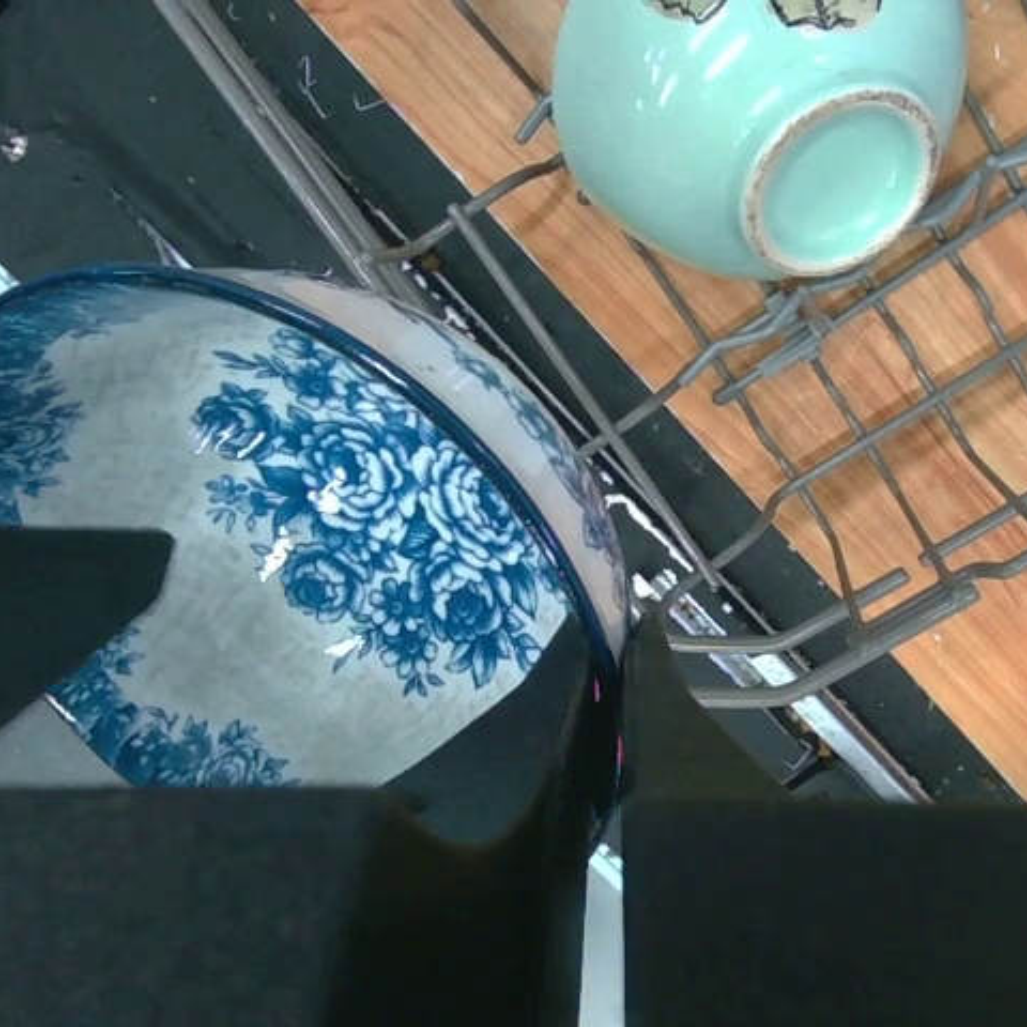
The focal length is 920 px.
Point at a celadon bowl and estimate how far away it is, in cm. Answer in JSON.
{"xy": [752, 112], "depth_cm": 21.6}
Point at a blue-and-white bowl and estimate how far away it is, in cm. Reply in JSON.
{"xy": [249, 411], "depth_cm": 16.4}
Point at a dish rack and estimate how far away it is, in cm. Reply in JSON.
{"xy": [1023, 172], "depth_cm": 30.7}
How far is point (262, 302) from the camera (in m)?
0.121
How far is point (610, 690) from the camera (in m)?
0.105
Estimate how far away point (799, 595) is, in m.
0.369
